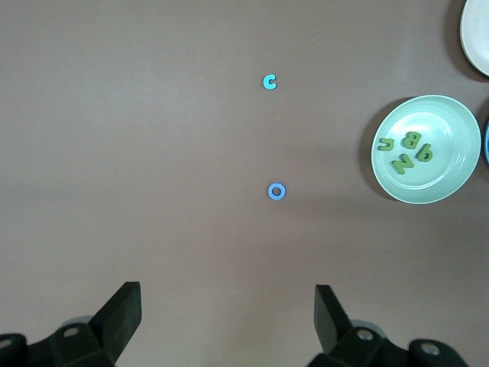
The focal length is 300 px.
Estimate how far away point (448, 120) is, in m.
0.539
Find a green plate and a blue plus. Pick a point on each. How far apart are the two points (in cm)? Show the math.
Green plate: at (426, 141), depth ≈ 55.1 cm
Blue plus: at (270, 86), depth ≈ 53.2 cm
Gap across the image ≈ 31.0 cm
Depth gap = 55.1 - 53.2 = 1.9 cm
Straight-line distance = √(gap across the image² + depth gap²) = √(31.0² + 1.9²) = 31.1 cm
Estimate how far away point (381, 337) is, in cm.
10.3
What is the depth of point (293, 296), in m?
0.625
